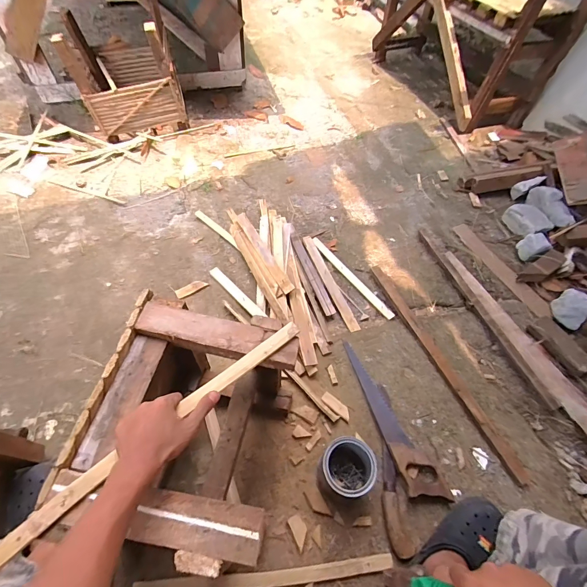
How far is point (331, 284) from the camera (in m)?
1.104
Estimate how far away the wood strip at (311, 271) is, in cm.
113.2
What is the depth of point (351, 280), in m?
1.115
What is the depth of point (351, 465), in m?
0.683
